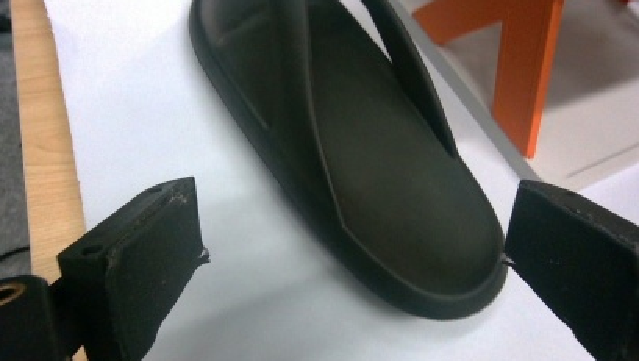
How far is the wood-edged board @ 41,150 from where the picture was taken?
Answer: In this image, the depth of the wood-edged board @ 41,150 is roughly 209 mm.
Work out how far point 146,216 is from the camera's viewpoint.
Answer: In this image, the depth of point 146,216 is roughly 73 mm.
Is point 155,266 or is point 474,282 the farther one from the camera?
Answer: In this photo, of point 155,266 and point 474,282, the more distant one is point 474,282.
